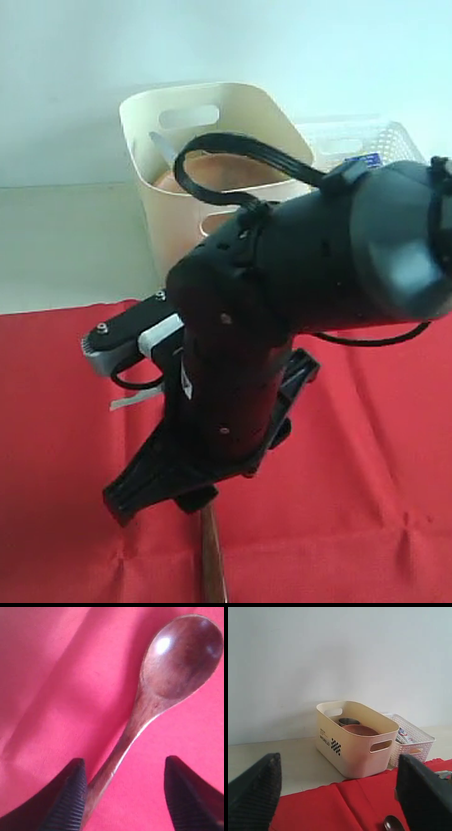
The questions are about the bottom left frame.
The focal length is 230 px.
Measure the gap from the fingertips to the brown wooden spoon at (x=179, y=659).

0.074 m.

